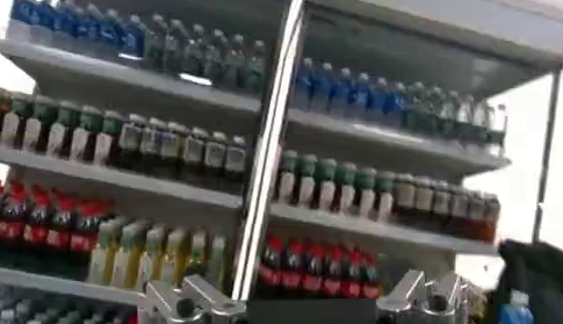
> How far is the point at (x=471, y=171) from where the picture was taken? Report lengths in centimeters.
~159.7cm
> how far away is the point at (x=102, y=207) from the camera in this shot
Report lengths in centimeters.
~132.0cm
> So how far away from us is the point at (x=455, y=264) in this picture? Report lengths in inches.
~66.4in
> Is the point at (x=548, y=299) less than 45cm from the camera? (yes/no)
No
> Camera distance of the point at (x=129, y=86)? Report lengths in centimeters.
~138.9cm
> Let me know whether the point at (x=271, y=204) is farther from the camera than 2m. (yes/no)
No
